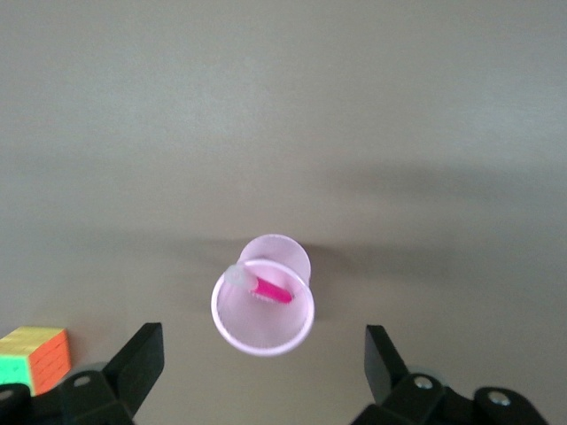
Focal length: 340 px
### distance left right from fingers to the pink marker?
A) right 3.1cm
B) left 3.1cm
B

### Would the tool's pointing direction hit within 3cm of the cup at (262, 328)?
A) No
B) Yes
A

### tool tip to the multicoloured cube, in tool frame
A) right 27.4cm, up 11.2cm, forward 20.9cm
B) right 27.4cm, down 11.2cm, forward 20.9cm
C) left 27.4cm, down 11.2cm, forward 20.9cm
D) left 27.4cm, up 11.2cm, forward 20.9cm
C

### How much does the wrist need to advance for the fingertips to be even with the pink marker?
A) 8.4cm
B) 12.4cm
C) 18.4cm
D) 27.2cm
B

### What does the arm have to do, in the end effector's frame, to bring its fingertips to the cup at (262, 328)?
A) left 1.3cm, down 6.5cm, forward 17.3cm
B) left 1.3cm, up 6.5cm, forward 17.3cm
A

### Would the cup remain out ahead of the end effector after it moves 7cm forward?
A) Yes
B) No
A

